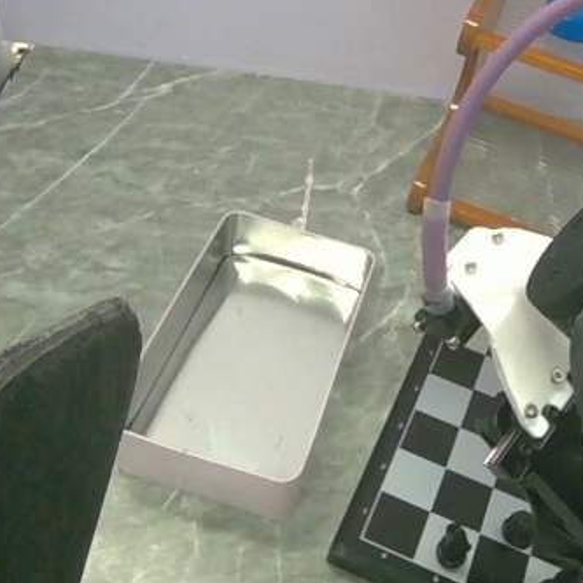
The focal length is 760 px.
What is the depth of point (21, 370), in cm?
10.4
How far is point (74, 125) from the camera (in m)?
0.664
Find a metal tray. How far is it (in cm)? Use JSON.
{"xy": [247, 344], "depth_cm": 53.4}
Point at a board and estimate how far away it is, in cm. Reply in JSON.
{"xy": [429, 485], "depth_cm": 46.4}
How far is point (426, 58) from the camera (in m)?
0.751
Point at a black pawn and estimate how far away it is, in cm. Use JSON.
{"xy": [454, 545], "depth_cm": 42.1}
